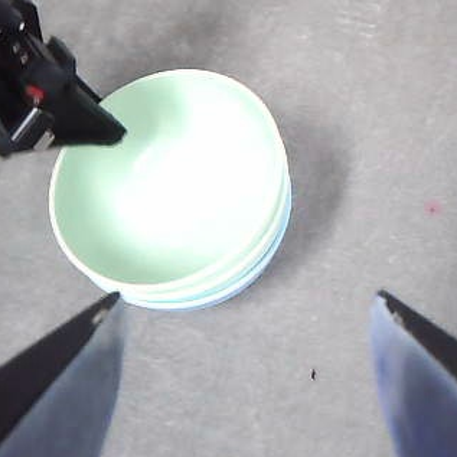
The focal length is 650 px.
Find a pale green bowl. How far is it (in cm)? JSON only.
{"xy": [160, 209], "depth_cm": 40.7}
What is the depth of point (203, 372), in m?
0.385
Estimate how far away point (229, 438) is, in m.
0.367
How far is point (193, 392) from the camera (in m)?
0.380
